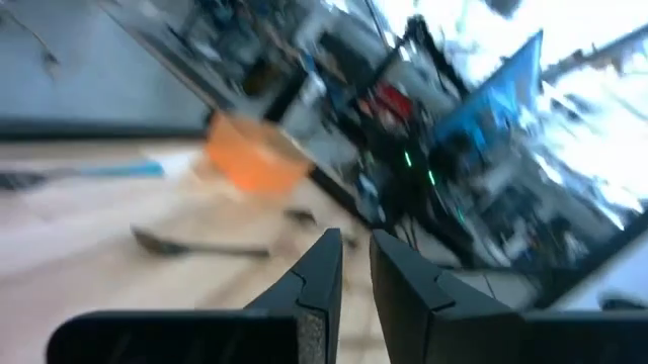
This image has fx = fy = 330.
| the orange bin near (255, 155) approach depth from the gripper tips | 16 inches |
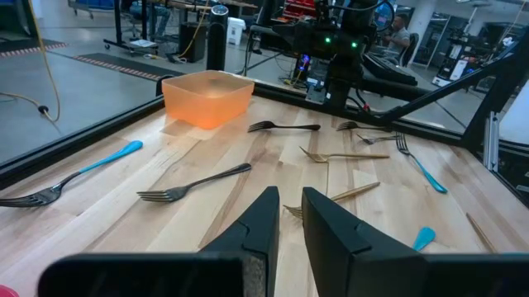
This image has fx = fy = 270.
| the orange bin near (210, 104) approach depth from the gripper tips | 16 inches |
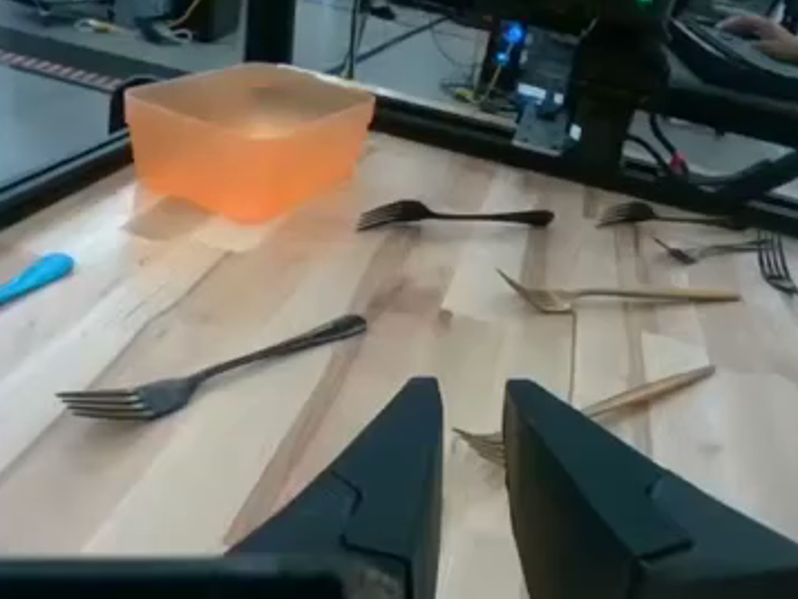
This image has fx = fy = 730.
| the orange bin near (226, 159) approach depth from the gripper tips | 16 inches |
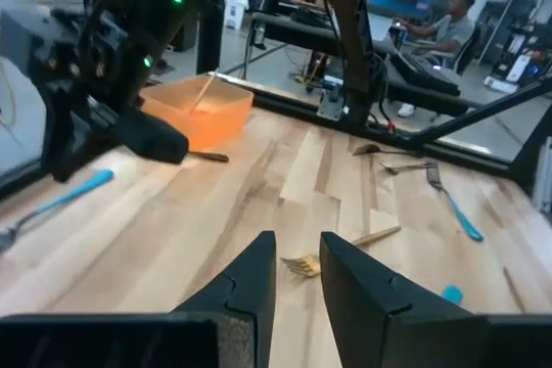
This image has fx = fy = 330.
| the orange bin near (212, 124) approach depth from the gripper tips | 17 inches |
